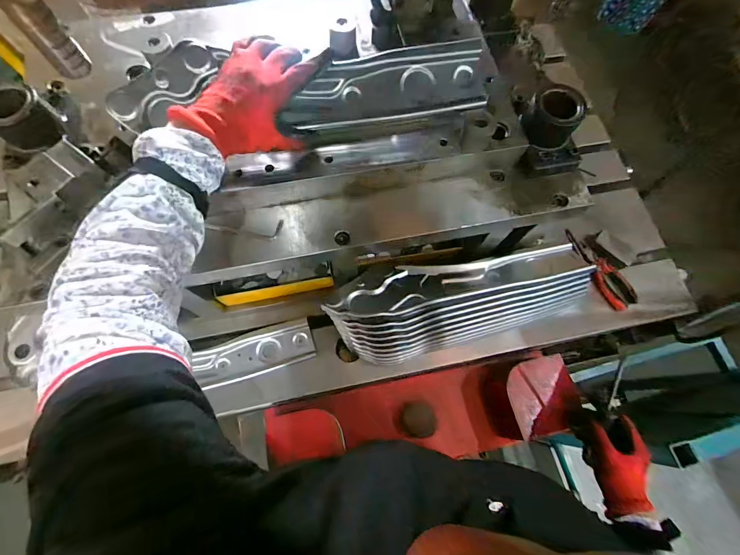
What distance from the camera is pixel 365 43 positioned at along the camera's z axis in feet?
1.748

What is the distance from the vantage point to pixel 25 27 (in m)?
0.246

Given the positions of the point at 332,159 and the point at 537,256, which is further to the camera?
the point at 537,256

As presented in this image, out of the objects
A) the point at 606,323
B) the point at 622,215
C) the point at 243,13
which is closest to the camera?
the point at 243,13

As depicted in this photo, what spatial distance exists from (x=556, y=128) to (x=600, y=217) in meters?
0.827

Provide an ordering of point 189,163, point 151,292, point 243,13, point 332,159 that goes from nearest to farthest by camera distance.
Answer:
1. point 151,292
2. point 189,163
3. point 332,159
4. point 243,13

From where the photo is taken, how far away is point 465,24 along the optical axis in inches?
23.87

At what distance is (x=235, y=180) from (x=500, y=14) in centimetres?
57.9

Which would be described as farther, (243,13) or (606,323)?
(606,323)

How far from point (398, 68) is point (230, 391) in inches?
22.26

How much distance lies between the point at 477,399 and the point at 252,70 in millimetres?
603

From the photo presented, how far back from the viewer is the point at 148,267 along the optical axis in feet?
0.899

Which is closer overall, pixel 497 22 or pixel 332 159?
pixel 332 159

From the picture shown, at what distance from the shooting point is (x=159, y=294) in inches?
11.22

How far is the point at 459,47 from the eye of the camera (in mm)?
426

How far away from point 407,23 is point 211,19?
352 millimetres

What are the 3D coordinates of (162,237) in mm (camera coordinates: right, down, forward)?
(-174, -33, 291)

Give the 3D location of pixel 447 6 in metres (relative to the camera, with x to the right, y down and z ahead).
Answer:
(0.116, -0.405, 0.519)

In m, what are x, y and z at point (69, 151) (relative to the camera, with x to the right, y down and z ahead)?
(-0.348, -0.146, 0.402)

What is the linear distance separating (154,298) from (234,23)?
0.572 m

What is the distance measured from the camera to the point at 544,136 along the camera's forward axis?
523 mm

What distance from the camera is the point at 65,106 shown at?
0.509 m

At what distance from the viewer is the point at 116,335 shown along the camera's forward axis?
0.795 feet
